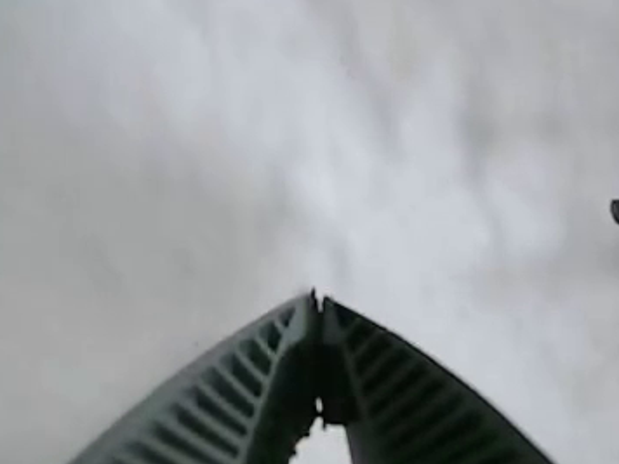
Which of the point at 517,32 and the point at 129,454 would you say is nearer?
the point at 129,454

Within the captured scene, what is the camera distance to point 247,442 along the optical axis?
95 mm

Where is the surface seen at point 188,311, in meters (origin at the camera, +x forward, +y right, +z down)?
(0.167, -0.025, 0.016)

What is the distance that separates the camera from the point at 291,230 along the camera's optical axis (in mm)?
162

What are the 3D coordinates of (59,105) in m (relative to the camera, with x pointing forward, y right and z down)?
(0.169, -0.053, -0.027)

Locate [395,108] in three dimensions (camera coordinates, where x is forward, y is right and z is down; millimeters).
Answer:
(155, 17, -25)

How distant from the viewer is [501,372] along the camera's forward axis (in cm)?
15.6

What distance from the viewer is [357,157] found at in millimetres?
158

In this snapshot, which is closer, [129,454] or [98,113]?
[129,454]

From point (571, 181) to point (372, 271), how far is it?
0.043 m

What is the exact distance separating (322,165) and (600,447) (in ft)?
0.255

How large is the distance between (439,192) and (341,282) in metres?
0.027

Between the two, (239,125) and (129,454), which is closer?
(129,454)

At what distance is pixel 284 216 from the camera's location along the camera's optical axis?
162mm

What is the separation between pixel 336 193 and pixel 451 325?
3.5cm

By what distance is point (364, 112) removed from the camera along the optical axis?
15.7cm

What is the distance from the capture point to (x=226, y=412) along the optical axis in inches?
3.93

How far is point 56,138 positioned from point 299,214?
0.179 ft

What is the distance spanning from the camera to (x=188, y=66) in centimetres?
16.3

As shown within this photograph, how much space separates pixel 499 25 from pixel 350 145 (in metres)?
0.038

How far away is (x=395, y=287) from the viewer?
6.24 inches
